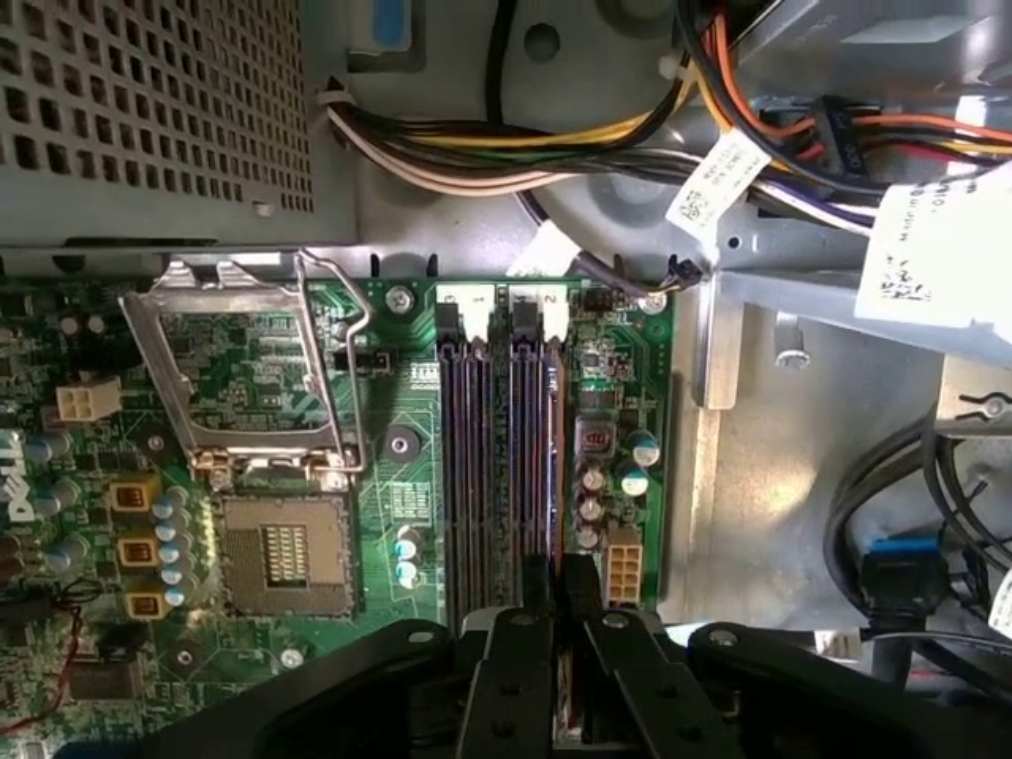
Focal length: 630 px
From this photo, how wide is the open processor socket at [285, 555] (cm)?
Around 4 cm, I'd say.

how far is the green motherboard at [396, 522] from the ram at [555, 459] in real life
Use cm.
Approximately 5 cm.

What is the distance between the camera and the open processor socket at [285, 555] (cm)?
I'd estimate 20 cm.

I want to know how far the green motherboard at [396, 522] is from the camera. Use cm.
Approximately 20 cm.

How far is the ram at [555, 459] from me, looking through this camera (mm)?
It's roughly 184 mm from the lens.

